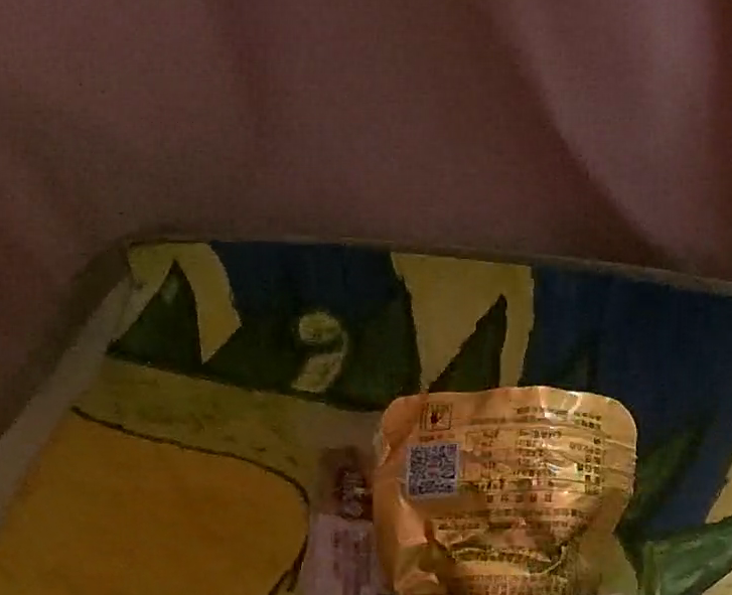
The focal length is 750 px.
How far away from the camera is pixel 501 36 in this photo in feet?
0.80

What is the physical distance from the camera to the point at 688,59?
222 mm

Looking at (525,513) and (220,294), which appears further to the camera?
(220,294)

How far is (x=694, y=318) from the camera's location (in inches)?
9.93

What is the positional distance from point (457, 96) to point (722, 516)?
17.4cm

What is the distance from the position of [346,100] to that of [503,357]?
0.380 feet

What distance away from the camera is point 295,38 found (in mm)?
276

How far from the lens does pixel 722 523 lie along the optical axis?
20.7 centimetres

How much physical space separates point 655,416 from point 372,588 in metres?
0.12

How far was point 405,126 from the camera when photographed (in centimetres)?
28.2

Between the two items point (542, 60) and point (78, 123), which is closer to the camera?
point (542, 60)

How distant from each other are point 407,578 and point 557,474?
1.46 inches

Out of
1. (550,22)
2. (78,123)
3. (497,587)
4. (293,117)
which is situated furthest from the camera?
(293,117)

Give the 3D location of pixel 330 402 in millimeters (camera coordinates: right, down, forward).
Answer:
(-13, 37, 267)

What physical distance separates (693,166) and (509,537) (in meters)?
0.17

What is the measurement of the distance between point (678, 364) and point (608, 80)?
4.09 inches

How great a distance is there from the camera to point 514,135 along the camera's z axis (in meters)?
0.27

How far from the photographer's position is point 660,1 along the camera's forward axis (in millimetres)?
212

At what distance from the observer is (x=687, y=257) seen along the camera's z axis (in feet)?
0.88

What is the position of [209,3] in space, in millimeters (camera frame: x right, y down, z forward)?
(-63, -114, 268)

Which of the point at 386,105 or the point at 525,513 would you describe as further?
the point at 386,105

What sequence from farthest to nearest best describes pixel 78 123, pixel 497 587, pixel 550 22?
pixel 78 123
pixel 550 22
pixel 497 587

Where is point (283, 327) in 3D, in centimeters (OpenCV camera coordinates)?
(-3.2, 1.1, 29.1)
